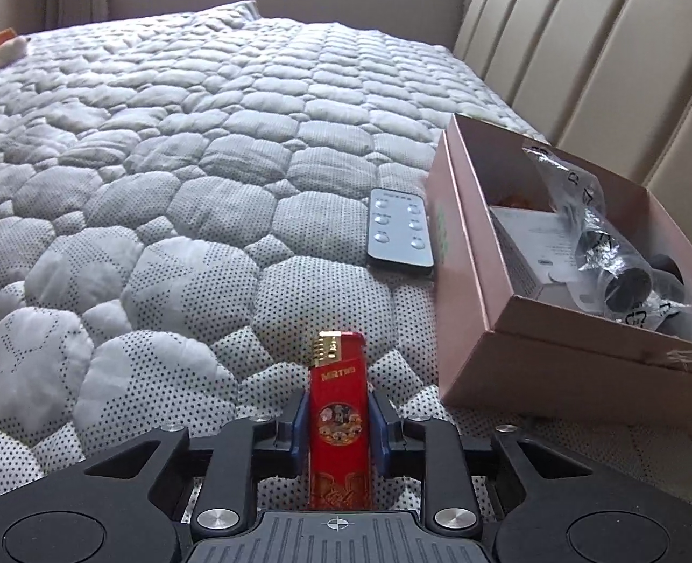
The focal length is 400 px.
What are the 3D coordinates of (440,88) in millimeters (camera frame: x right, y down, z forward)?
(157, -321, 601)

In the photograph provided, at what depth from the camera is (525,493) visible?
6.3 cm

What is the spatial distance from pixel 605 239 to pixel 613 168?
0.921 feet

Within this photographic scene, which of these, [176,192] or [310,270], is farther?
[176,192]

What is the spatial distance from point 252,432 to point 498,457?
6.0 cm

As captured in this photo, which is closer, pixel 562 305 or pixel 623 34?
pixel 562 305

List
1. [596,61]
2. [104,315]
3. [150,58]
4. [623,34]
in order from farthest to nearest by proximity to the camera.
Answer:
[150,58], [596,61], [623,34], [104,315]

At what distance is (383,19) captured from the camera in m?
1.660

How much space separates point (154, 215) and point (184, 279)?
6.9cm

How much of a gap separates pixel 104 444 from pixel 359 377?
104 millimetres

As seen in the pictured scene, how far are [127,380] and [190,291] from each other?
57mm

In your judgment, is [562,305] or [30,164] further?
[30,164]

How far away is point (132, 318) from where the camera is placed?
0.177m

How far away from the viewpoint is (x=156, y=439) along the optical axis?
80mm

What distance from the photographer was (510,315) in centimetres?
13.4

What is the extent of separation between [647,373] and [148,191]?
313mm

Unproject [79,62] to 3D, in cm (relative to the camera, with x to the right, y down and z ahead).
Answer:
(-43.4, -37.1, 48.5)

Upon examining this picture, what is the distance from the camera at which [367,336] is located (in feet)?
0.628

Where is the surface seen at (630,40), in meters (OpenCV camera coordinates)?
(0.342, -0.295, 0.325)

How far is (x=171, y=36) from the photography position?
2.147 ft

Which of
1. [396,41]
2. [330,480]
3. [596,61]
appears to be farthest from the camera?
[396,41]

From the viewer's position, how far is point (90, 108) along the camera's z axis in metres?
0.353

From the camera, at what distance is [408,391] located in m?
0.175
